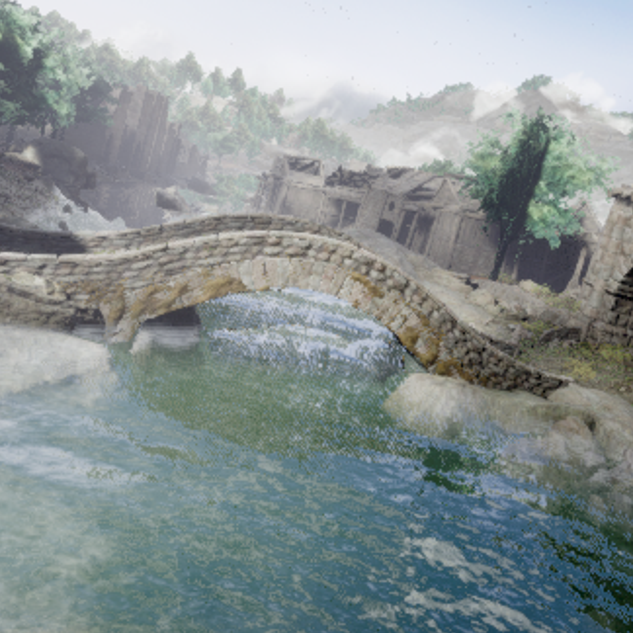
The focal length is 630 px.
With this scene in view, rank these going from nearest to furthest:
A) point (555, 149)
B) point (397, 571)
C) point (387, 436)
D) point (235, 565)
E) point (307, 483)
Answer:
point (235, 565) → point (397, 571) → point (307, 483) → point (387, 436) → point (555, 149)

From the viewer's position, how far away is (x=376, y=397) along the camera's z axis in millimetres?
21444

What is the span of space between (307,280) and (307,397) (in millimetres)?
3822

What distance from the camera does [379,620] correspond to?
37.3 feet

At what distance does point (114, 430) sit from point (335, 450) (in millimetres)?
5553

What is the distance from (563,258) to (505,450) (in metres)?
40.2

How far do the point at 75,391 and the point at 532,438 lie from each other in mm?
12138

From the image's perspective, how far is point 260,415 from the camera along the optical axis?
1834 centimetres

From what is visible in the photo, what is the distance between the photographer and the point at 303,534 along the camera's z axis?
13338 millimetres

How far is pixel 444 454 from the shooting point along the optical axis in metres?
18.1

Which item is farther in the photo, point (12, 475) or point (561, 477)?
point (561, 477)

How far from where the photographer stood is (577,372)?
24.4m

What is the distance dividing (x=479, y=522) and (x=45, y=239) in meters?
15.7

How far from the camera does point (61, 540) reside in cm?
1135

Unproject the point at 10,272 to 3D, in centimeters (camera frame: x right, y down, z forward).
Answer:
(-807, -130, 1749)

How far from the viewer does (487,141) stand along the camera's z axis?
4610 centimetres

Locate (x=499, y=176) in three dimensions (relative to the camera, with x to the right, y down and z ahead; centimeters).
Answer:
(1242, -949, 4038)

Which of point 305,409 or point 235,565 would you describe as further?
point 305,409

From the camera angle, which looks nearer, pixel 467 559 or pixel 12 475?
pixel 12 475

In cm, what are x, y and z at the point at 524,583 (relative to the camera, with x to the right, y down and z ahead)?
(422, 523, 1295)

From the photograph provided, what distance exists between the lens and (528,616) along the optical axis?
39.4 feet

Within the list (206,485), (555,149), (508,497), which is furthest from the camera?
(555,149)

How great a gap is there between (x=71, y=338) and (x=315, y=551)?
26.5 ft
